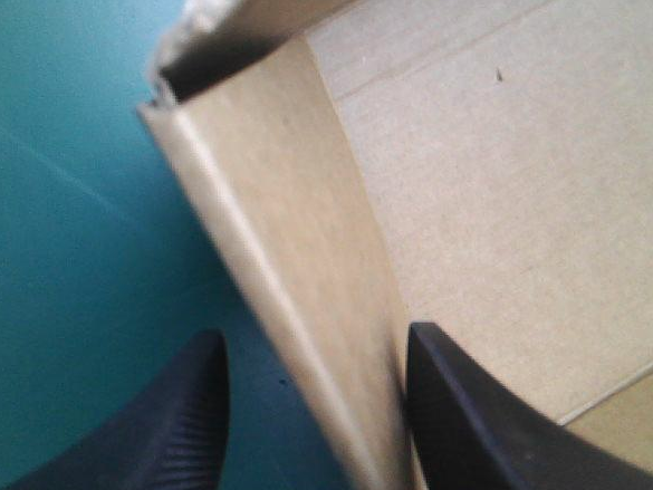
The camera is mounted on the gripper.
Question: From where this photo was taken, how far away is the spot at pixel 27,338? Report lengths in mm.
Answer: 187

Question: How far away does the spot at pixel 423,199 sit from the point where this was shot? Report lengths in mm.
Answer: 197

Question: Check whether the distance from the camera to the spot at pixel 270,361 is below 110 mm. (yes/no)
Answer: no

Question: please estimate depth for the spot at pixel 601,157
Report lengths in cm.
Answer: 20.6

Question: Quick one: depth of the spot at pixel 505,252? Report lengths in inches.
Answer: 8.1

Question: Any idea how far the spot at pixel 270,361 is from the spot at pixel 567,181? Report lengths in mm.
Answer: 127

